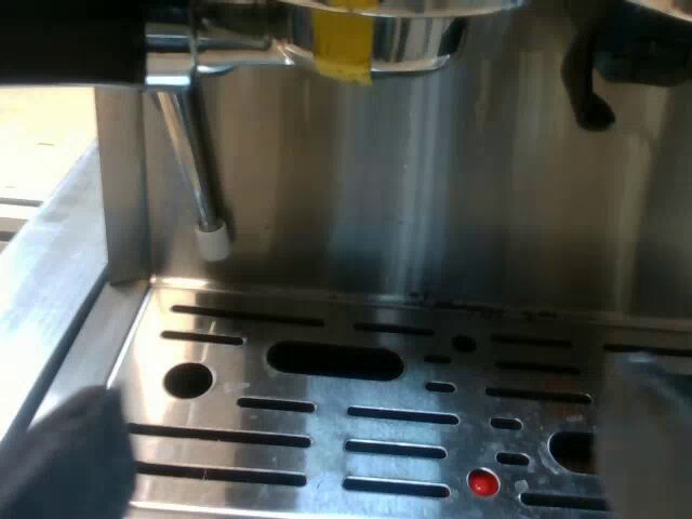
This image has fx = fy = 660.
- Can you tell how far the spot at pixel (583, 426) is from the camera?
Options: 0.12 m | 0.51 m | 1.03 m | 0.25 m
- 0.25 m
- what depth is the spot at pixel (231, 359) at
Options: 0.27 m | 0.53 m | 1.05 m | 2.07 m
- 0.27 m
- Find the depth of the spot at pixel (335, 248).
Options: 1.08 m | 0.30 m | 0.57 m | 2.06 m
- 0.30 m
- When you look at this photo, can you tell me which of the two, the spot at pixel (375, 381) or the spot at pixel (430, 497), is positioned farther away from the camera that took it?
Options: the spot at pixel (375, 381) | the spot at pixel (430, 497)
- the spot at pixel (375, 381)
